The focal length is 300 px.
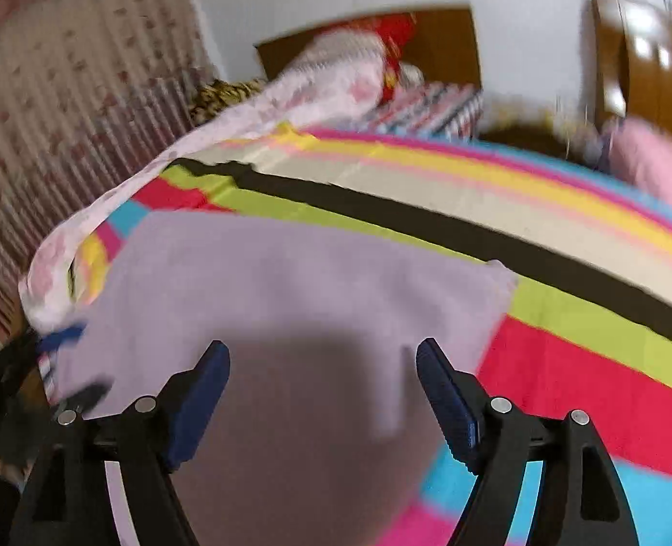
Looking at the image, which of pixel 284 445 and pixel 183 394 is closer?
pixel 183 394

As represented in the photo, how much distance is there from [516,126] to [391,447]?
1.149 m

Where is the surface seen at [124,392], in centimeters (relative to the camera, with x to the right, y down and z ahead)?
(-14.4, 8.3, 15.5)

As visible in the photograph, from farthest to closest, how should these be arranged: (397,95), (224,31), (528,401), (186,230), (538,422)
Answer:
(224,31)
(397,95)
(186,230)
(528,401)
(538,422)

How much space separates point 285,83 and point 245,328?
4.924 ft

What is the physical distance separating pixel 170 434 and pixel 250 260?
0.151 meters

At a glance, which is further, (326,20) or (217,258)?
(326,20)

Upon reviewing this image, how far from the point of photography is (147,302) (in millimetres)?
197

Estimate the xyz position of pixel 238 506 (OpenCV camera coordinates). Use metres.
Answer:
(-0.044, 0.111, 0.104)

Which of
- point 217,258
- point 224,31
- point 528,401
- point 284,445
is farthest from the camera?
point 224,31

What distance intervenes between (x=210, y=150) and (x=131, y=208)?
21.2 centimetres

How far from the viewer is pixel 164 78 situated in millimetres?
1545

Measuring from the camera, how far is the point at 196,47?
162.6 cm

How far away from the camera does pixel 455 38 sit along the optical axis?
1010 millimetres

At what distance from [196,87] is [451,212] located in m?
2.347

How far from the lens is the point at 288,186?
382 mm

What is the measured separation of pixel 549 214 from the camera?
24.6 centimetres

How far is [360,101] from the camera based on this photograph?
986 millimetres

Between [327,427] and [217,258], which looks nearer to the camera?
[327,427]

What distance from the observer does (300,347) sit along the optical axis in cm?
15.3

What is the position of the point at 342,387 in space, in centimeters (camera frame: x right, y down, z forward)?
(0.4, 5.5, 13.8)

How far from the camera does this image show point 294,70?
1.271 meters

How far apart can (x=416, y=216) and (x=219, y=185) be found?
0.290m
